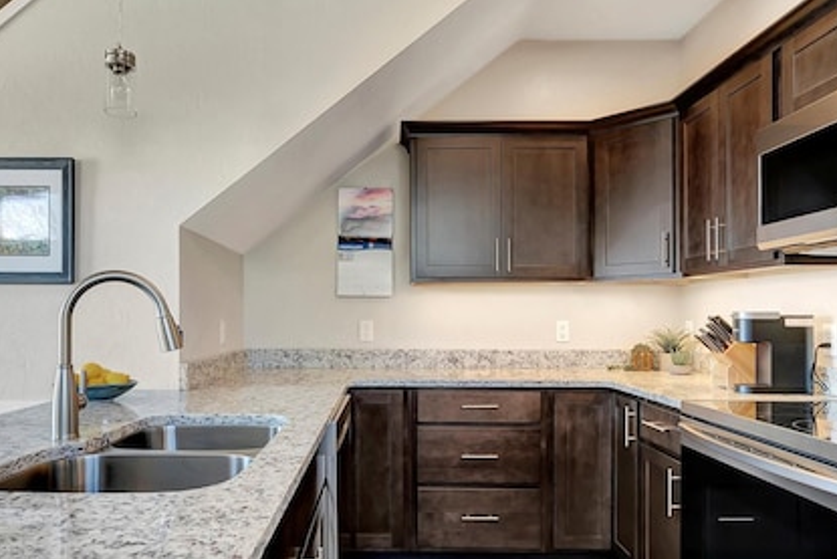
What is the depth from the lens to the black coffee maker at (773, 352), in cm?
225.2
